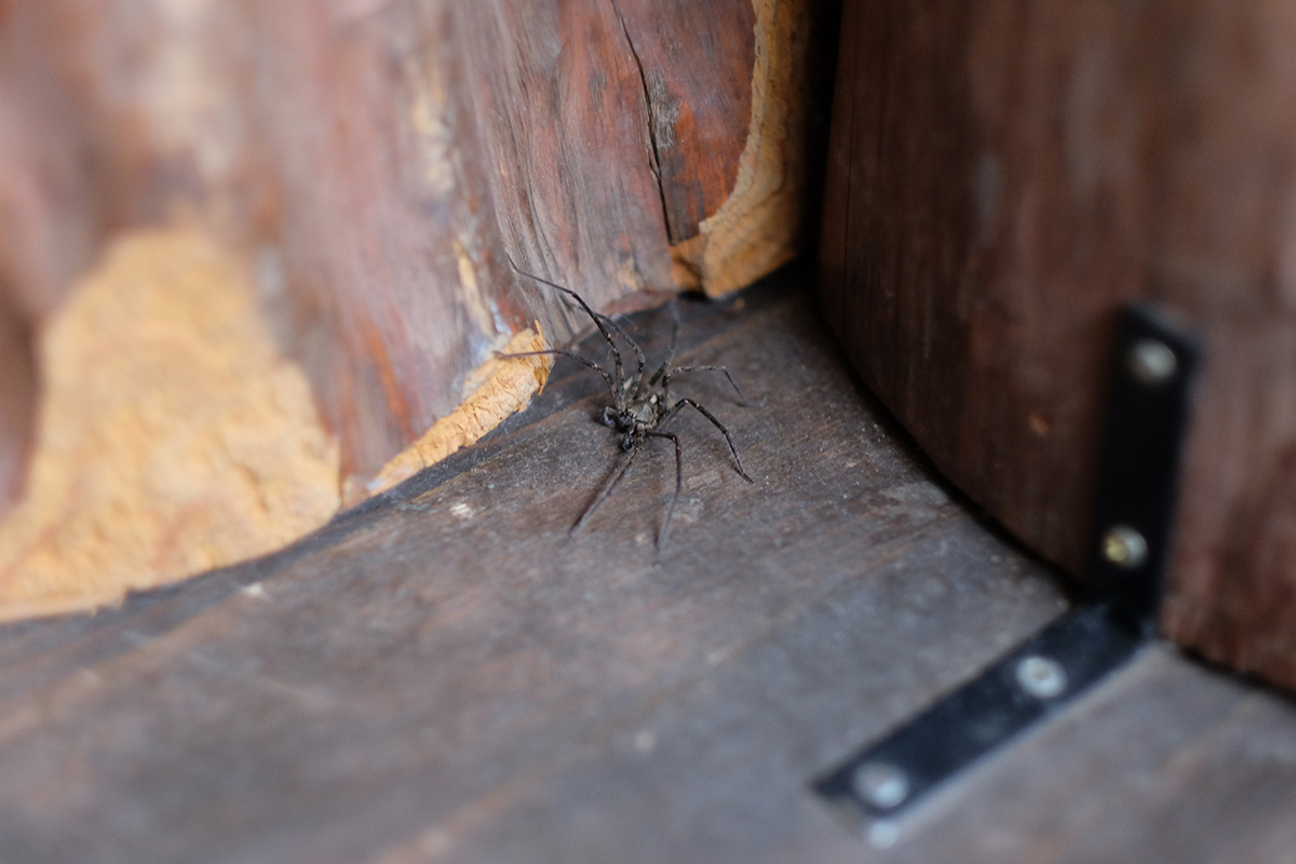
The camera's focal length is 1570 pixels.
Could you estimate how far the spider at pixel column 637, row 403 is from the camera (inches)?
11.1 inches from the camera.

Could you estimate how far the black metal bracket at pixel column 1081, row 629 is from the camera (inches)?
9.0 inches from the camera.

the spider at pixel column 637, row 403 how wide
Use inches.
Just about 1.6 inches.

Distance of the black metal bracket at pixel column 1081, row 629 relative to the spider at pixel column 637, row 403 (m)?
About 0.092 meters, straight-line.

